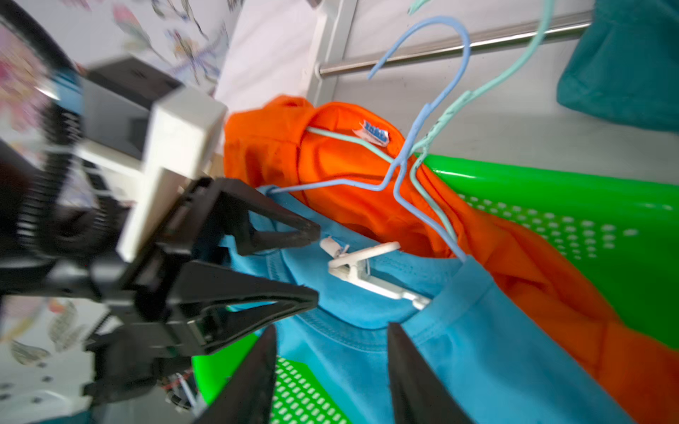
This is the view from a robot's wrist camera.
Which image half, left or right, should the arm drop a lid in so it shares a side with the part of the blue t-shirt at pixel (512, 378)?
right

If the left and right halves of the photo were swapped, would the part of the blue t-shirt at pixel (512, 378) end up in the left half?
yes

